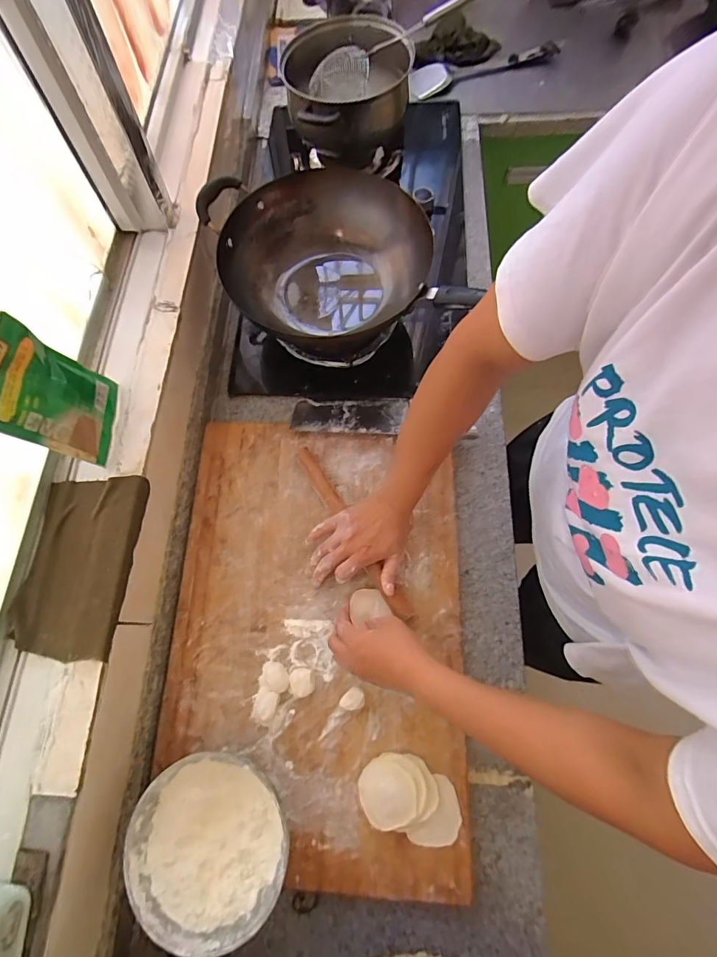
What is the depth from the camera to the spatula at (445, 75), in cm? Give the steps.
Edge pixels: (409, 87), (555, 43)
True size across the line of sight ≈ 34.1 cm
Size in the image = √((555 − 409)² + (87 − 43)²) = 152 px
Focal length ≈ 420 px
Distance = focal length × true size ÷ size in the image = 420 × 34.1 ÷ 152 = 94.2 cm
